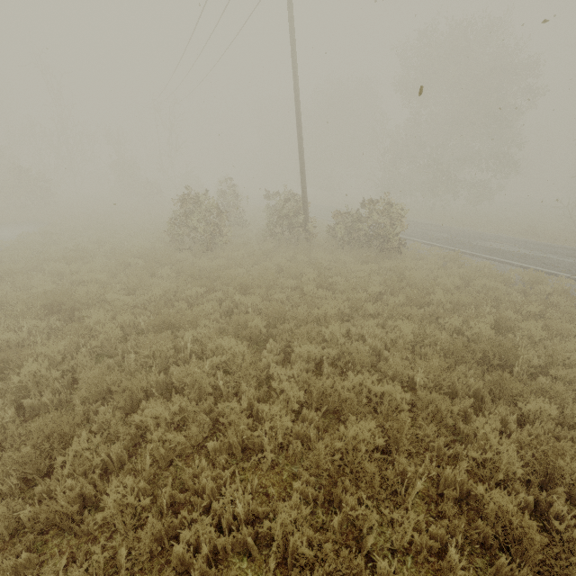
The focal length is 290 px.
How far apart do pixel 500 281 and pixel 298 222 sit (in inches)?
335

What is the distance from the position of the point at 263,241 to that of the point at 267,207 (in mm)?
2986

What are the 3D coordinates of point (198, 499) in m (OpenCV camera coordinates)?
(-1.04, 2.45, 3.34)

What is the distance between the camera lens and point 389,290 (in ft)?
30.4

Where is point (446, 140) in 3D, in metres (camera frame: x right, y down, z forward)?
(15.03, -13.92, 27.25)

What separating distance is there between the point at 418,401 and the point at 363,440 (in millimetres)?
1461

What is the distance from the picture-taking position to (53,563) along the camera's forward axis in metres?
2.92

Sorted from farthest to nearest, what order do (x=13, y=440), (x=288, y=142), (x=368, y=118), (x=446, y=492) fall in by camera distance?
(x=288, y=142) → (x=368, y=118) → (x=13, y=440) → (x=446, y=492)

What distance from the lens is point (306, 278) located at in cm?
976

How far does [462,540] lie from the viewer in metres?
3.04

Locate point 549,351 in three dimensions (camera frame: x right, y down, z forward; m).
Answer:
(5.57, 1.35, 6.13)

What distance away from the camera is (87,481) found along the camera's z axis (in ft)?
11.4

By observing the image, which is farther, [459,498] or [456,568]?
[459,498]

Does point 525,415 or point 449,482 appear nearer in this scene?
point 449,482

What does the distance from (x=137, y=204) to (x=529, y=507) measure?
105 feet

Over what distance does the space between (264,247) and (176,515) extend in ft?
36.5

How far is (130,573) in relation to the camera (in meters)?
2.87

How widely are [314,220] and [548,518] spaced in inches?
525

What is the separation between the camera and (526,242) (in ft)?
55.8

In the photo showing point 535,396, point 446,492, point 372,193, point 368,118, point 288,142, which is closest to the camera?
point 446,492

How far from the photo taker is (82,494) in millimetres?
3373

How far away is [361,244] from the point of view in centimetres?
1464

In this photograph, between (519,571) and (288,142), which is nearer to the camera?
(519,571)
